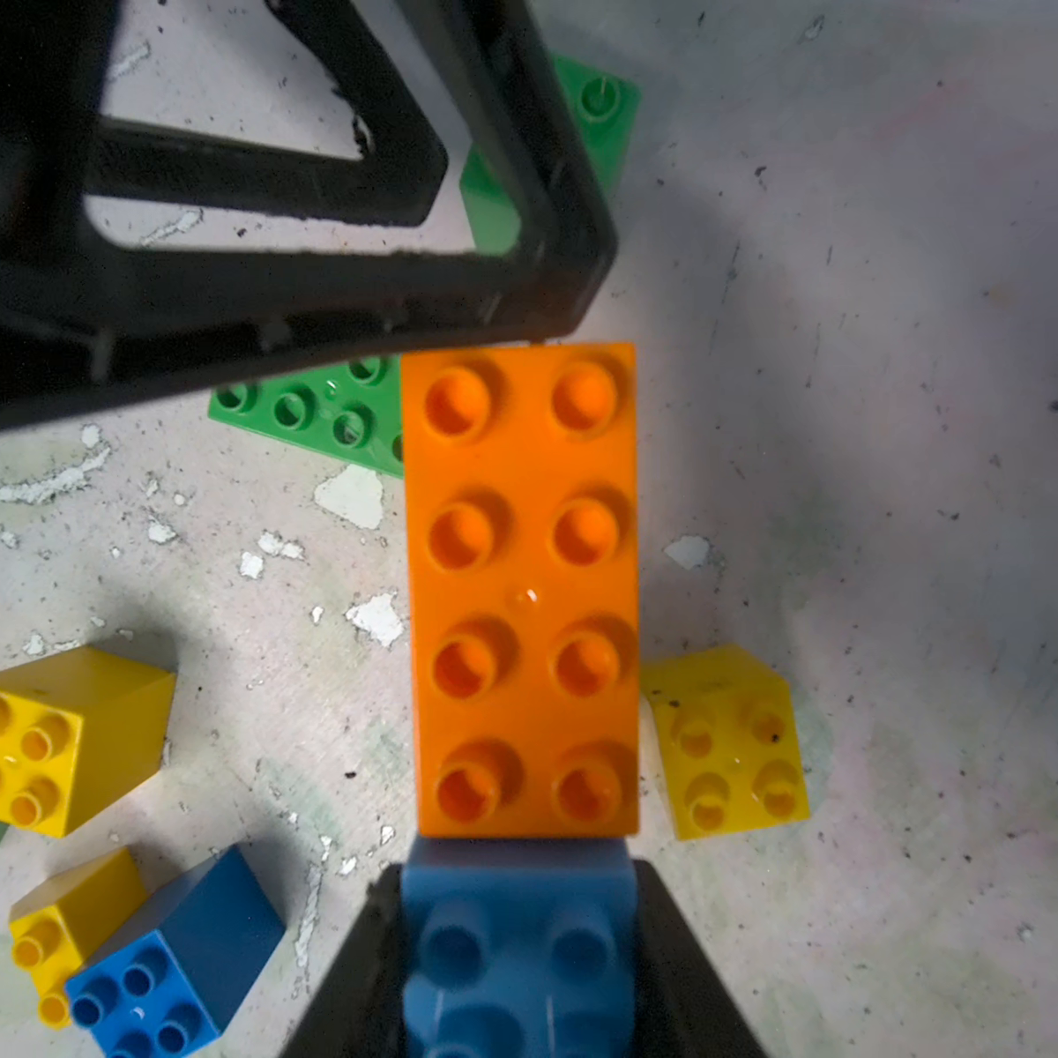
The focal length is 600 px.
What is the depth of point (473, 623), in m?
0.082
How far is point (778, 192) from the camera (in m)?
0.169
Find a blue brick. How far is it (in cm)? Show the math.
Pixel: (519, 953)
Endpoints: (406, 947), (636, 947)
Apparent size = 636 - 406 = 230 px
Physical size ~ 3.0 cm
Depth = focal length * physical size / apparent size = 600 * 3.0 / 230 = 7.8 cm
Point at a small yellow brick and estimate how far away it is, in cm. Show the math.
Pixel: (729, 741)
Endpoints: (661, 756), (796, 725)
Apparent size = sqrt((796 - 661)**2 + (756 - 725)**2) = 139 px
Physical size ~ 3.2 cm
Depth = focal length * physical size / apparent size = 600 * 3.2 / 139 = 13.8 cm
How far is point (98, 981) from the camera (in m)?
0.154
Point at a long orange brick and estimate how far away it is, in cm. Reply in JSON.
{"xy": [524, 596], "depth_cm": 8.2}
